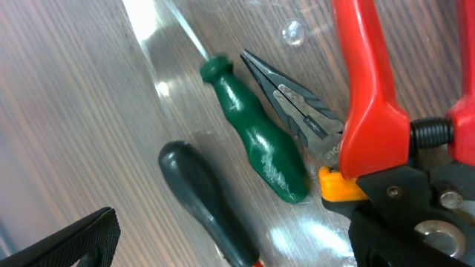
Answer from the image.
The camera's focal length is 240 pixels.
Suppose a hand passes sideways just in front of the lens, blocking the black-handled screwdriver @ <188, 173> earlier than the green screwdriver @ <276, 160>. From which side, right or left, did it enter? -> left
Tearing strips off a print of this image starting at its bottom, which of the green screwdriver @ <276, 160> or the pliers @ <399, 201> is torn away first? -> the pliers
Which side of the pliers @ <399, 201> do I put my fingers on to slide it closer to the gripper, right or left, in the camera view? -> right
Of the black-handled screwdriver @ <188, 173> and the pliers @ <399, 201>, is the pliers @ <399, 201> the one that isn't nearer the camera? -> no
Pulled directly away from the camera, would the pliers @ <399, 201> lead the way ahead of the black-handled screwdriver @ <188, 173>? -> no
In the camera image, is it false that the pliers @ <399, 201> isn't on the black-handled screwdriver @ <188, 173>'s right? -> yes
